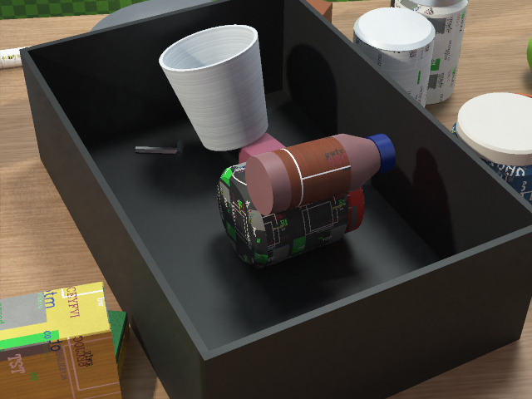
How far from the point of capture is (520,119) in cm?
71.8

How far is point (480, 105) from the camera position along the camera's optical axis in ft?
2.402

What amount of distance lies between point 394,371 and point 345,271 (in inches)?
5.05

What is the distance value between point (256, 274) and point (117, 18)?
41.6 cm

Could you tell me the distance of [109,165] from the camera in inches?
34.19

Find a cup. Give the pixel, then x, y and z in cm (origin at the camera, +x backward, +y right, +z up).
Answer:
[220,86], at (-79.3, -3.8, 9.5)

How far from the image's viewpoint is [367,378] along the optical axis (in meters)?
0.646

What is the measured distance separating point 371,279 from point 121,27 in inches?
12.27

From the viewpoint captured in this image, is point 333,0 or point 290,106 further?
point 333,0

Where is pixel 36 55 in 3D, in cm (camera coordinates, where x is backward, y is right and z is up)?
(-80.5, -19.8, 12.4)

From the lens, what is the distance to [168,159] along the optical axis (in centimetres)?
87.5

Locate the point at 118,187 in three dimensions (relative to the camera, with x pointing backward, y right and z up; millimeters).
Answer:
(-844, -133, 11)

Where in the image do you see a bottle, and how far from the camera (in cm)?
[316, 170], 68.1 cm

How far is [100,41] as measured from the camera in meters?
0.827

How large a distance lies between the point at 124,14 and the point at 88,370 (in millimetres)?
628

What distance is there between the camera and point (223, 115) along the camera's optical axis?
812 mm

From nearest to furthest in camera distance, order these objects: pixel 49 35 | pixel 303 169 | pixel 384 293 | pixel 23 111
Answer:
pixel 384 293, pixel 303 169, pixel 23 111, pixel 49 35

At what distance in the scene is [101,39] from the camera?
82.6cm

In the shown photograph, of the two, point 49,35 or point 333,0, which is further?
point 333,0
